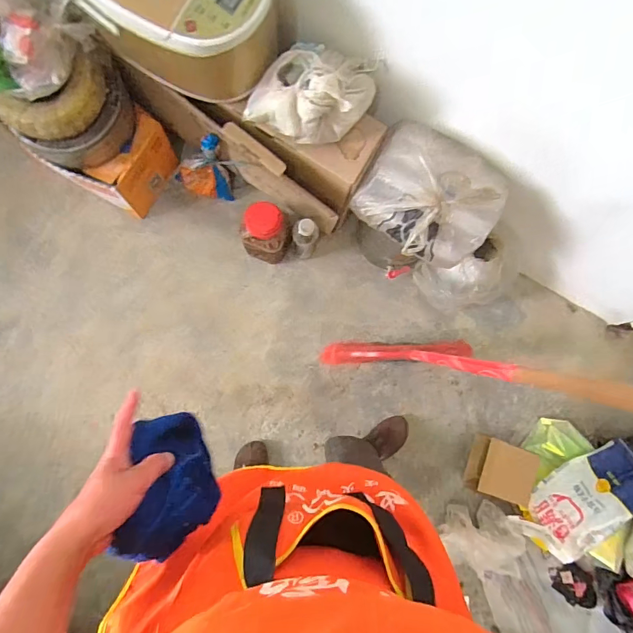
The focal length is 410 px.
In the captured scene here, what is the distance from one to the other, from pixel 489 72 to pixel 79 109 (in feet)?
4.24

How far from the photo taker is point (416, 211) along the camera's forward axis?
0.88 m

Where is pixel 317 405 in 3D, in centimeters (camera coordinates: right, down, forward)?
(0.2, 25.5, 117.7)

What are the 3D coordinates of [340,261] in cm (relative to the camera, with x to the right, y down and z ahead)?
(7.1, -16.4, 122.3)

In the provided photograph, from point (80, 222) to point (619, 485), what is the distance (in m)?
1.69

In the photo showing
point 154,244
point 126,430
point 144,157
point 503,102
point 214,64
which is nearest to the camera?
point 126,430

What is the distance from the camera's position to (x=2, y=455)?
107.5cm

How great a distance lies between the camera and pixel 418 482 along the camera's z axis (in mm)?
1172

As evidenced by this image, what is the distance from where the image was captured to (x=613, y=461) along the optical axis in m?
1.17

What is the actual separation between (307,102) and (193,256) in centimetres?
59.9

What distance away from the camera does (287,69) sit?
81.7 cm

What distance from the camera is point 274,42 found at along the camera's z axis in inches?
32.40

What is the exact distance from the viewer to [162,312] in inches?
45.41

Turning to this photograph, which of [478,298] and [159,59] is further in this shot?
[478,298]

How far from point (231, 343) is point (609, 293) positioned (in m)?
1.16

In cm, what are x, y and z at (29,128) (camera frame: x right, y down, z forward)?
(-59.3, -38.8, 85.4)

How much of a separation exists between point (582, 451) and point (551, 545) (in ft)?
0.89

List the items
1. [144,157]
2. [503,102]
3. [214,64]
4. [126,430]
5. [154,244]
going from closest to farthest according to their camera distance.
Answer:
1. [126,430]
2. [214,64]
3. [144,157]
4. [154,244]
5. [503,102]

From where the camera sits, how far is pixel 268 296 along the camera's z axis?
118.3 cm

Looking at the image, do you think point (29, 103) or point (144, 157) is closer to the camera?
point (29, 103)

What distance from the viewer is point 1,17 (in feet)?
2.41

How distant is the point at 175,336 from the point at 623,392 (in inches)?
40.86

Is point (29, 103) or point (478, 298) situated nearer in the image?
point (29, 103)
